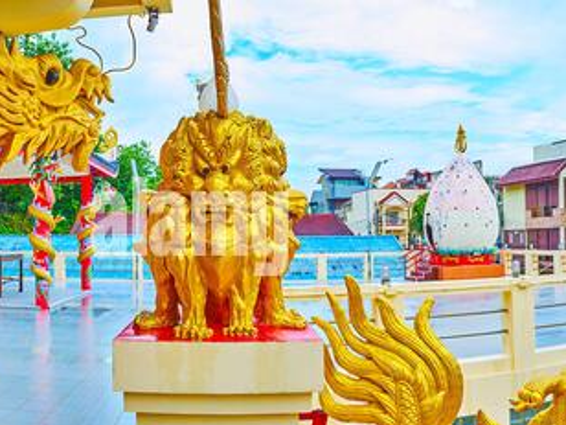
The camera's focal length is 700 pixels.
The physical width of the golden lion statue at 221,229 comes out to 0.61 m.
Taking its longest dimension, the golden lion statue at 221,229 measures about 0.93 m.
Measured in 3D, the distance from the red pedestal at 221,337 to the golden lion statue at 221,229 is 0.44 m.
